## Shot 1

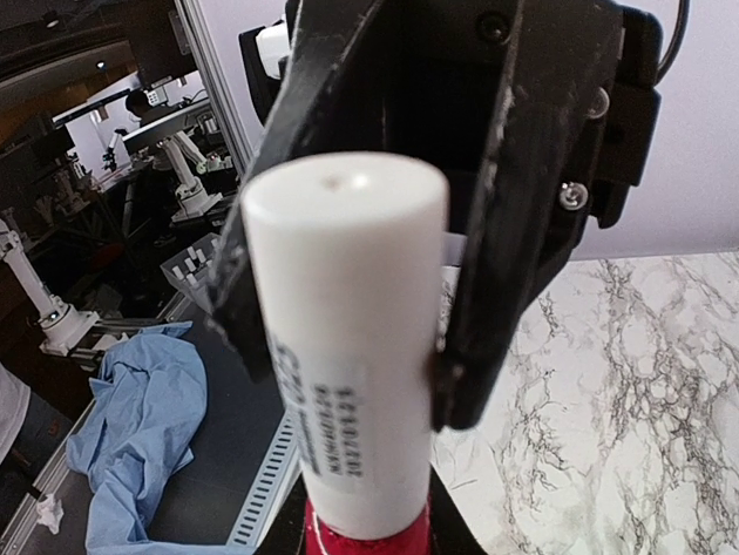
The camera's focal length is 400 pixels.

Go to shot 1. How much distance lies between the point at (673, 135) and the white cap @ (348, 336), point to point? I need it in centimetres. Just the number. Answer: 76.6
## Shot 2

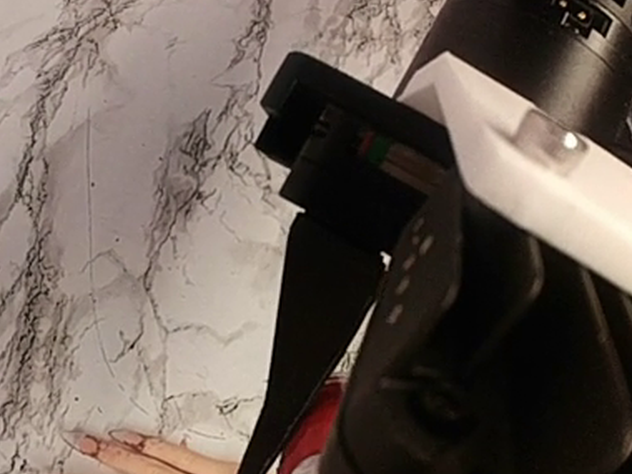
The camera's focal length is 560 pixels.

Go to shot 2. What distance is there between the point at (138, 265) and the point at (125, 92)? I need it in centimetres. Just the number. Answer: 13.0
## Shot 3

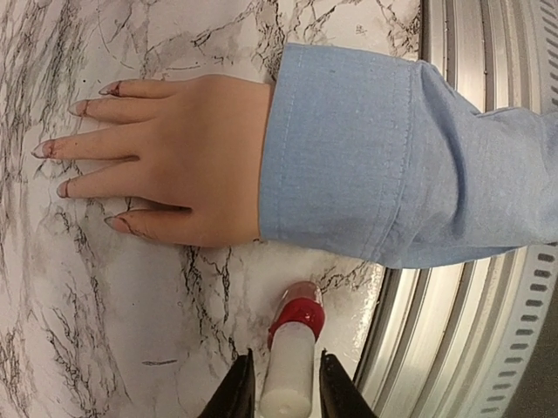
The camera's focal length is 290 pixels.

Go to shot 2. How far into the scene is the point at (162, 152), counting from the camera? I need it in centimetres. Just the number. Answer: 37.1
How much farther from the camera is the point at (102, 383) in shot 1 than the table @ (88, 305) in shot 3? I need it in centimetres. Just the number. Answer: 44.5
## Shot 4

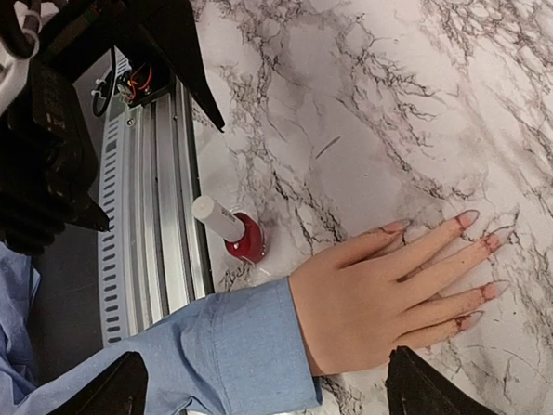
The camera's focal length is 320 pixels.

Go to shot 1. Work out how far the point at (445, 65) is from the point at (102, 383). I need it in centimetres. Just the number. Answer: 77.0
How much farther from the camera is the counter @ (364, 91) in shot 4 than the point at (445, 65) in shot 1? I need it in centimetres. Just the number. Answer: 19.3
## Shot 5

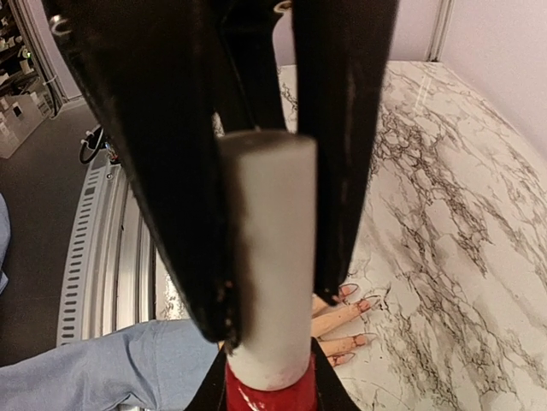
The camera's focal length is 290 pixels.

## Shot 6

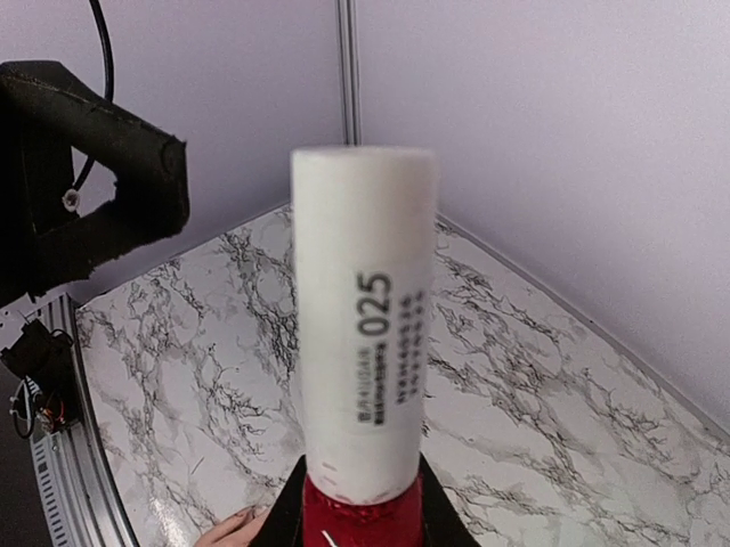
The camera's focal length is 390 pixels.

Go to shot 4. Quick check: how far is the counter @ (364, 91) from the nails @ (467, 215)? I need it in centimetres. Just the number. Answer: 14.9
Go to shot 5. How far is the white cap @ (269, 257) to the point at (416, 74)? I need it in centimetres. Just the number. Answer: 73.3
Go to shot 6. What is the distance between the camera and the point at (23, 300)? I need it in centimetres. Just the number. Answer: 61.0
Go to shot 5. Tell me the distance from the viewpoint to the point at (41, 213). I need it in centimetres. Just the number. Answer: 37.9
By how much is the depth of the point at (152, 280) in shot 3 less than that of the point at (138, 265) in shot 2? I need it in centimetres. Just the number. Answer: 18.0
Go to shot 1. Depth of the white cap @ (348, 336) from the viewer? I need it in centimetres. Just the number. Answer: 3.8
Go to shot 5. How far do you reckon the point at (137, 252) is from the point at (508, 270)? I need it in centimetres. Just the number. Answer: 47.5
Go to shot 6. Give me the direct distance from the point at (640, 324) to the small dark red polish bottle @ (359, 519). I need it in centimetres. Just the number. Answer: 64.1
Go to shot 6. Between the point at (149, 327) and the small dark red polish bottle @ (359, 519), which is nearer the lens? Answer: small dark red polish bottle @ (359, 519)
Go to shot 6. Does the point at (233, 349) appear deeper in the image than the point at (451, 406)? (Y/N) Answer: Y
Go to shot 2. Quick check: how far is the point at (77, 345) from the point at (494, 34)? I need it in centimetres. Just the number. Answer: 29.3
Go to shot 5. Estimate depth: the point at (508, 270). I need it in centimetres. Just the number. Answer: 28.5
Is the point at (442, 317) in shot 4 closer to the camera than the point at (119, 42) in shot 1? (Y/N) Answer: Y
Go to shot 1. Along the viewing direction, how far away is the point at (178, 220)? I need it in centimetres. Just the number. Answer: 132.8
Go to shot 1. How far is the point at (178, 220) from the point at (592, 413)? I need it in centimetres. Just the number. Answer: 136.5
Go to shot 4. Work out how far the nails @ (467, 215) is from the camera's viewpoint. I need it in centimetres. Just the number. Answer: 20.0
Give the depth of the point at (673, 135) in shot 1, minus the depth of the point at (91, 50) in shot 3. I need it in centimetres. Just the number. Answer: 37.4
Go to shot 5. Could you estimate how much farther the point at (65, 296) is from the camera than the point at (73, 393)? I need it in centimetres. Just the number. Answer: 10.1
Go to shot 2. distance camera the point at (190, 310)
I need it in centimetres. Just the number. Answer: 34.0
